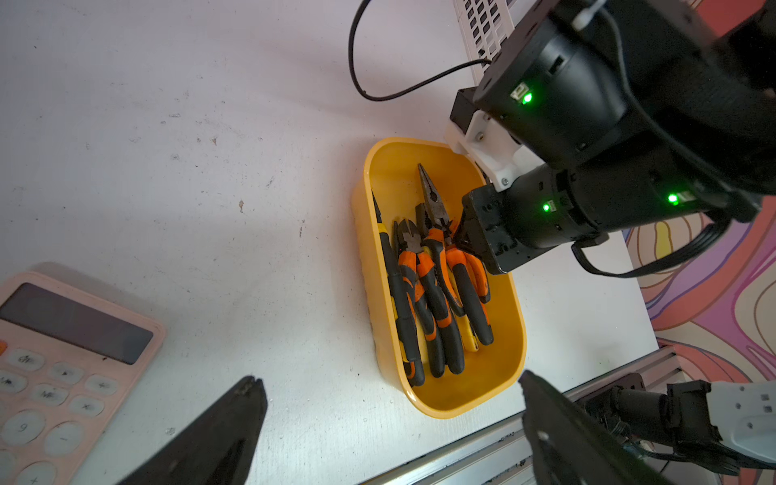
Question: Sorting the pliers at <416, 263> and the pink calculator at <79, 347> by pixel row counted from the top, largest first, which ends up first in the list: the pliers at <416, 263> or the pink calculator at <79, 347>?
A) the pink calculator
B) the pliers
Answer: A

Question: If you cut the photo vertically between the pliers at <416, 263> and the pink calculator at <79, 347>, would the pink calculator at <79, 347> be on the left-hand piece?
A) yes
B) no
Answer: A

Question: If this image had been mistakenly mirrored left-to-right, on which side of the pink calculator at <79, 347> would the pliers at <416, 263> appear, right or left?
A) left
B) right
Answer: A

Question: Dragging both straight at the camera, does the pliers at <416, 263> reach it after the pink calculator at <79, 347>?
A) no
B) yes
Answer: B

